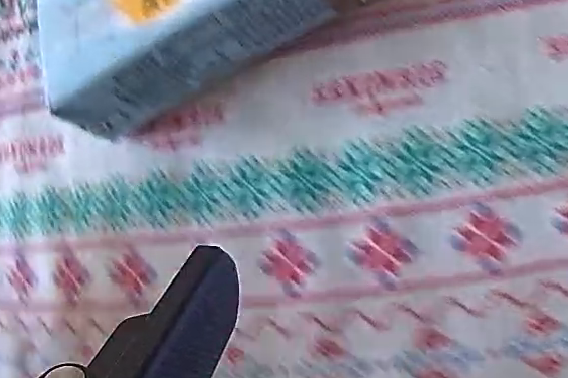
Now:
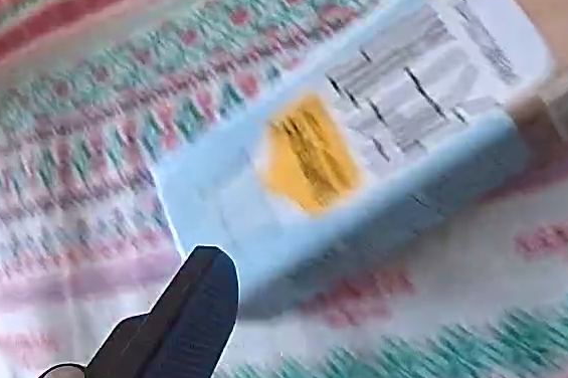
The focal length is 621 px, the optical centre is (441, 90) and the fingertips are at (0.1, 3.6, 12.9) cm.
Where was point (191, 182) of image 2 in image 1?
[60, 4]
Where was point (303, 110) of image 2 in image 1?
out of view
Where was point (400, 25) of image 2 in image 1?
out of view
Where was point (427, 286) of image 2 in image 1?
[235, 120]
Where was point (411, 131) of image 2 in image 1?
out of view
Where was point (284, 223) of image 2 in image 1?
[117, 33]
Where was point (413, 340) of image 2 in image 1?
[216, 167]
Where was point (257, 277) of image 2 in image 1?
[90, 77]
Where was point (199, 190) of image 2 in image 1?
[64, 9]
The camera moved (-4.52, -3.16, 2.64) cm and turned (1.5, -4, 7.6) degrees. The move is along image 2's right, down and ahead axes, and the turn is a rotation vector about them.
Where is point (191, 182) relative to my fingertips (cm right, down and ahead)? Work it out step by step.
Match in image 1: (60, 4)
Lens distortion: too large to triangulate
Estimated depth ≈ 15.0 cm
Right of the camera ≈ -6.5 cm
Down from the camera ≈ 2.4 cm
Offset = (right, down, depth) - fingertips = (-6.5, 2.4, 15.0) - (0.1, 3.6, 12.9) = (-6.6, -1.2, 2.1) cm
Between the fingers? no
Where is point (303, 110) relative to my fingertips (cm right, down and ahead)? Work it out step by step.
Match in image 1: out of view, so can't triangulate
Estimated depth ≈ 14.7 cm
Right of the camera = (x - centre x) · depth / focal length = (303 - 441) · 14.7 / 621 = -3.3 cm
Down from the camera = (y - centre y) · depth / focal length = (110 - 90) · 14.7 / 621 = 0.5 cm
Offset = (right, down, depth) - fingertips = (-3.3, 0.5, 14.7) - (0.1, 3.6, 12.9) = (-3.4, -3.1, 1.8) cm
Between the fingers? no
